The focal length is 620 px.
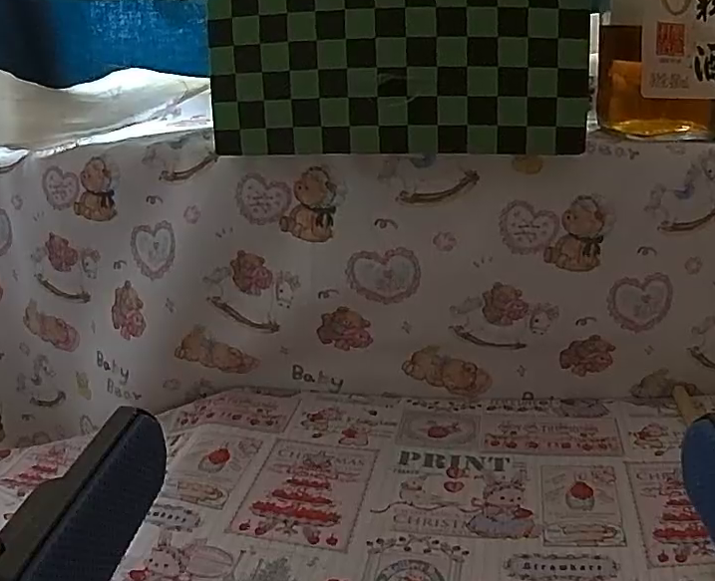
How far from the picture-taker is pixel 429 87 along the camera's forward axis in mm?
254

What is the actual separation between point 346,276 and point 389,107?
9.0cm

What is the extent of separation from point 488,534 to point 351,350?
12.9 cm

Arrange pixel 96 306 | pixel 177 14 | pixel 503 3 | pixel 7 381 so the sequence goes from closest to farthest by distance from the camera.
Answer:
pixel 503 3
pixel 177 14
pixel 96 306
pixel 7 381

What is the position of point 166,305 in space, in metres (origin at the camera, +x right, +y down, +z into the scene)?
(-0.108, 0.010, 0.336)

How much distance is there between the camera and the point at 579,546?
0.740 ft

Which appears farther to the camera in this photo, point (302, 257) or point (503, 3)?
point (302, 257)

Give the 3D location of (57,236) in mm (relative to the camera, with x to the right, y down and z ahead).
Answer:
(-183, -29, 341)

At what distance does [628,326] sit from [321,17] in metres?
0.217

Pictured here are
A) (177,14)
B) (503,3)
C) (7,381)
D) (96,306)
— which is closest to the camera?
(503,3)

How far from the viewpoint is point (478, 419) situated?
0.319 m

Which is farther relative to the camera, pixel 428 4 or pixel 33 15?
pixel 33 15

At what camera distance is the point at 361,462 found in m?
0.291

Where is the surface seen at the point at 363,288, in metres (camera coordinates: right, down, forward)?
(0.003, -0.001, 0.311)

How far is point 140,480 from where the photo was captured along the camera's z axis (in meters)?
0.099

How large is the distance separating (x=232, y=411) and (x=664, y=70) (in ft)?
0.966

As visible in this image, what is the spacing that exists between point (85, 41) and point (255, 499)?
27.2 centimetres

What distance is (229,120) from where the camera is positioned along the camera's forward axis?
0.276m

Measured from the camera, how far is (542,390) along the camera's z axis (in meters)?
0.325

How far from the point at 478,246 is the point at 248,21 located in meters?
0.152

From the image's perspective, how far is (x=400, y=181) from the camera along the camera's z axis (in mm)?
290

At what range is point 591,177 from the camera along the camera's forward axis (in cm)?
27.5

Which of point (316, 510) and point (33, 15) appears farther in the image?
point (33, 15)
